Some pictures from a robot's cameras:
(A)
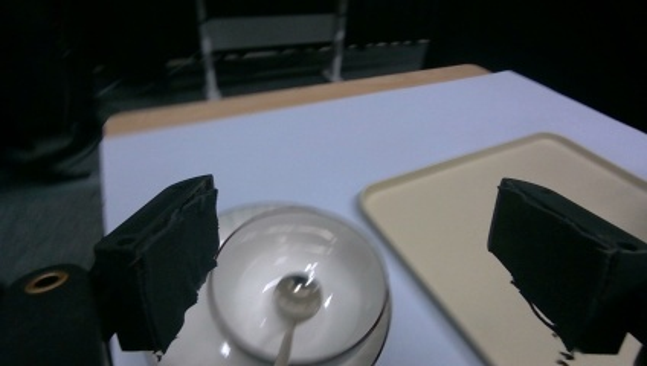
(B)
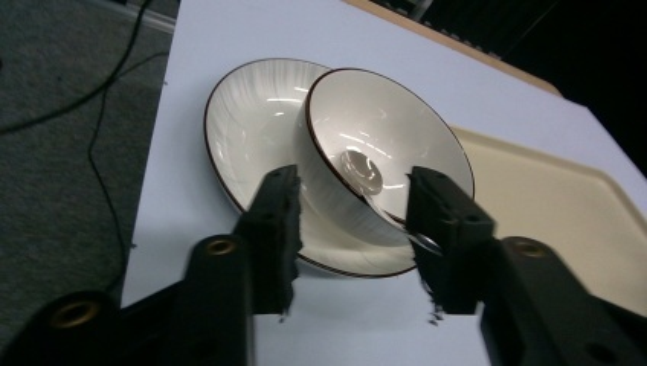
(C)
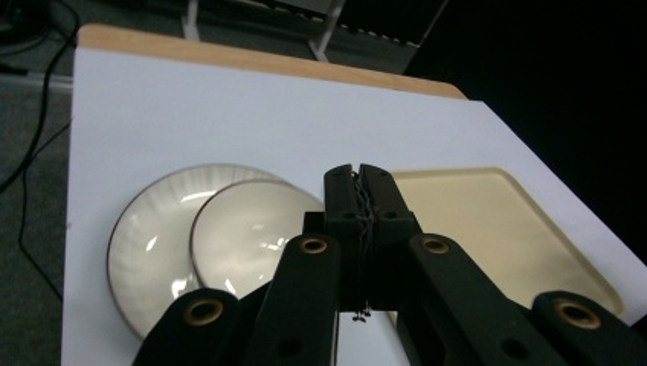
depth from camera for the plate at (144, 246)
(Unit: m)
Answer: Approximately 0.250 metres.
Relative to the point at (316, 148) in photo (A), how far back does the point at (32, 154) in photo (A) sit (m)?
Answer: Something like 0.807 metres.
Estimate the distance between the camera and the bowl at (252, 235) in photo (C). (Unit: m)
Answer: That's 0.250 metres.
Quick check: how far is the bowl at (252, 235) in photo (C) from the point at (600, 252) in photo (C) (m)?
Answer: Roughly 0.594 metres.
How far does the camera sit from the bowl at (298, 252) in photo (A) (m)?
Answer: 0.252 metres or so.
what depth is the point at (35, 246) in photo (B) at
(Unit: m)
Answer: Maybe 0.690 metres.
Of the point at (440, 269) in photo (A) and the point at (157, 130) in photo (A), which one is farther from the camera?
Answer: It would be the point at (157, 130) in photo (A).
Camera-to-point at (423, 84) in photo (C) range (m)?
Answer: About 0.781 metres.
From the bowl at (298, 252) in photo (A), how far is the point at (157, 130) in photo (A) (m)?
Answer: About 0.311 metres.
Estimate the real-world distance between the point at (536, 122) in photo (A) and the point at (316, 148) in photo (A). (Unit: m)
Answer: Roughly 0.397 metres in a straight line.
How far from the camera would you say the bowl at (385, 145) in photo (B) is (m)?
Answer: About 0.230 metres from the camera.
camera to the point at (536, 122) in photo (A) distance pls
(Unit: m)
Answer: Somewhere near 0.565 metres.
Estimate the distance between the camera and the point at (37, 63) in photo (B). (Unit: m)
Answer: 0.923 metres or so.
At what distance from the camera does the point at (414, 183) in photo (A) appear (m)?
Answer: Its depth is about 0.406 metres.
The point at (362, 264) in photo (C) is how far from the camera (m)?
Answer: It's 0.084 metres away.
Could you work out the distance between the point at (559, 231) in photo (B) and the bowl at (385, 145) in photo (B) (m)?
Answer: Straight line: 0.263 metres.
